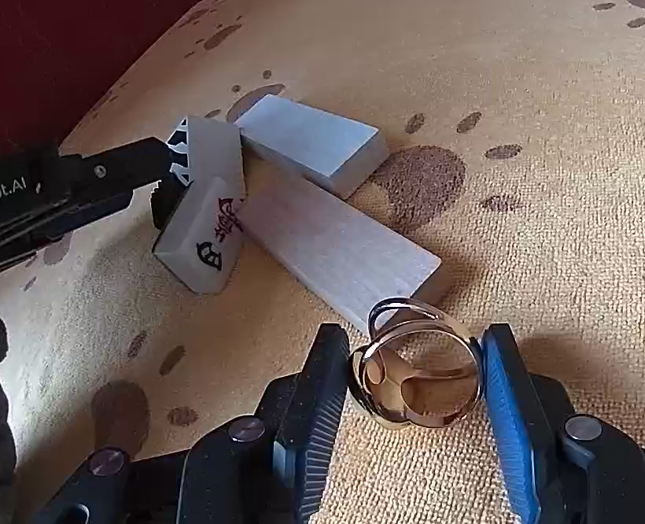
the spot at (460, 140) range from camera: 7.2 inches
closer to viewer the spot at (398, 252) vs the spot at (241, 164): the spot at (398, 252)
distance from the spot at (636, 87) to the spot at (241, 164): 7.0 inches
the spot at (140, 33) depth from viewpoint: 20.4 inches
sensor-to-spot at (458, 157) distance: 7.0 inches
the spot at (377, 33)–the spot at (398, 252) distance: 7.3 inches
